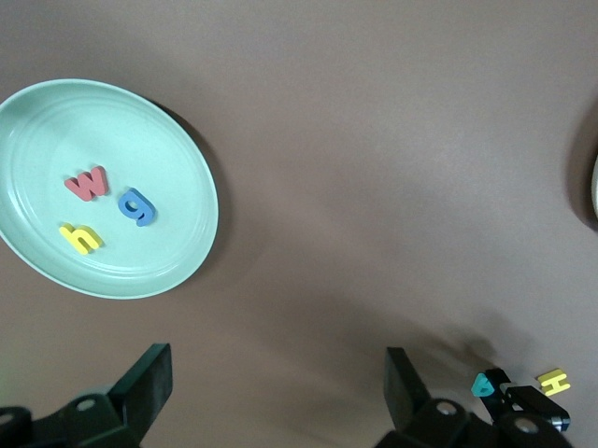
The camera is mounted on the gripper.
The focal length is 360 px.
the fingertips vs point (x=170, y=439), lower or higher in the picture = higher
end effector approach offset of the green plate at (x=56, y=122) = 5.8 inches
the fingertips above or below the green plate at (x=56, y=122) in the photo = below
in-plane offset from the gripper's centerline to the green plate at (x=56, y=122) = 7.6 inches left and 5.4 inches up
